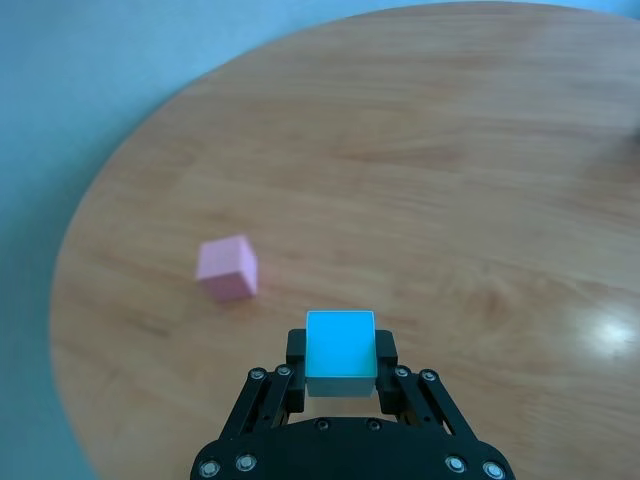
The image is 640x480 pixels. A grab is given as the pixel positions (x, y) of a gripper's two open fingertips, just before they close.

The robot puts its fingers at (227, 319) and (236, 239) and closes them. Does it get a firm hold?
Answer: Yes

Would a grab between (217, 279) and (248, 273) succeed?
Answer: No

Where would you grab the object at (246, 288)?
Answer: [[186, 321], [277, 239]]

